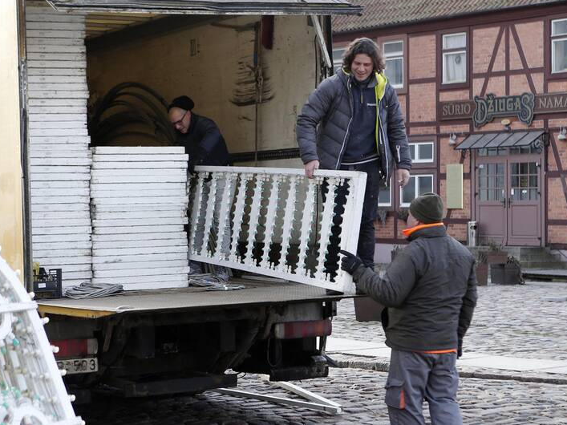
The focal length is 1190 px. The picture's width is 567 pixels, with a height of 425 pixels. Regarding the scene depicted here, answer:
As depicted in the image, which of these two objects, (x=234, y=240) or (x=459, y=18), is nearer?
(x=234, y=240)

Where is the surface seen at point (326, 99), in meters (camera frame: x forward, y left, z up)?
(8.03, -0.29, 0.76)

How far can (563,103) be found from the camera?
1151 inches

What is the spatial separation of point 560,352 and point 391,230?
68.6ft

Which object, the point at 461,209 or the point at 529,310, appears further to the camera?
the point at 461,209

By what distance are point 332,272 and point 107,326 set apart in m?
1.52

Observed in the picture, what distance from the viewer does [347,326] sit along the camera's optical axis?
50.8 ft

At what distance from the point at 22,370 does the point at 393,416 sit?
2.75 metres

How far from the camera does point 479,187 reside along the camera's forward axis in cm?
3113

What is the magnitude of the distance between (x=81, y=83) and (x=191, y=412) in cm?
257

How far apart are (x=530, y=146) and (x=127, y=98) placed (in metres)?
19.9

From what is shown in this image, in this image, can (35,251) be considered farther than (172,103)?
No

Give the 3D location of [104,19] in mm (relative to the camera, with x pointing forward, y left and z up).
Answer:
(10398, 1565, 1687)

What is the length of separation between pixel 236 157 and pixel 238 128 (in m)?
0.24

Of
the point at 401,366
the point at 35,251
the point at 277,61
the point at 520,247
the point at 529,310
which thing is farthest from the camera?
the point at 520,247

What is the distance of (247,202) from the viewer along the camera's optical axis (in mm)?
8833

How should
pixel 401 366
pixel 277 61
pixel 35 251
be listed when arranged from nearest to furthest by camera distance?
pixel 401 366 < pixel 35 251 < pixel 277 61

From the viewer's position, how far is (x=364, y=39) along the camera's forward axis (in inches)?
319

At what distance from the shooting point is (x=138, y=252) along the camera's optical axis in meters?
8.20

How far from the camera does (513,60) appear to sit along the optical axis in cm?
3043

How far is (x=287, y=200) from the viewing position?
8.18 m

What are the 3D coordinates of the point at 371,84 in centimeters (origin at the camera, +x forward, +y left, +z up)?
(808, -60, 87)

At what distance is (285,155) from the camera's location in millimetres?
9131
